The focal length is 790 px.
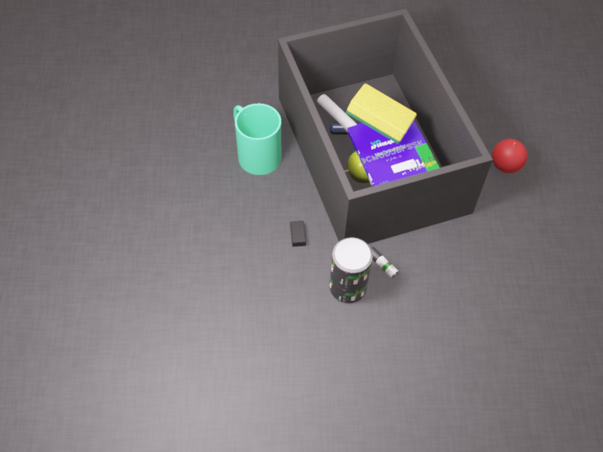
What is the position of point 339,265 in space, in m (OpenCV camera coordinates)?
(0.062, 0.064, 1.275)

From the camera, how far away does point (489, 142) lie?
1562 mm

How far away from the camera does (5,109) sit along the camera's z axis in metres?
1.590

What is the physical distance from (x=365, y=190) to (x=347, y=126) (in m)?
0.279

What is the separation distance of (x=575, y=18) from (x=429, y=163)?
24.38 inches

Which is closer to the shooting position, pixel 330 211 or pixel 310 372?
pixel 310 372

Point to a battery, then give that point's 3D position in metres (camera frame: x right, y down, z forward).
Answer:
(384, 263), at (0.147, 0.066, 1.395)

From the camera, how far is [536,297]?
138.3cm

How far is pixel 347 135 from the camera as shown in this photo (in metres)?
1.562

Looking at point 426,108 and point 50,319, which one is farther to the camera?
point 426,108

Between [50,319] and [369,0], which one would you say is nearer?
[50,319]

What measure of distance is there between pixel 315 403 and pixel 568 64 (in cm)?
92.6

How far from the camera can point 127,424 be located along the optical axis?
4.119 feet

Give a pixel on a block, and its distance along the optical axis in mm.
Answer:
(298, 233), 1427 mm

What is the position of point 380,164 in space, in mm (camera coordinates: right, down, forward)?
(142, -111, 1417)

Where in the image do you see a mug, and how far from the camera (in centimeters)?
(258,126), 151.7 centimeters

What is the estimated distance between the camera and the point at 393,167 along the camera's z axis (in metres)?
1.409

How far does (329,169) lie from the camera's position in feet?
4.442

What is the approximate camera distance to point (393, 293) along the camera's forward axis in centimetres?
138.4

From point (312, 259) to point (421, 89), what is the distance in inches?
15.78

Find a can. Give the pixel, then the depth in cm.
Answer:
[350, 270], 127.0 cm
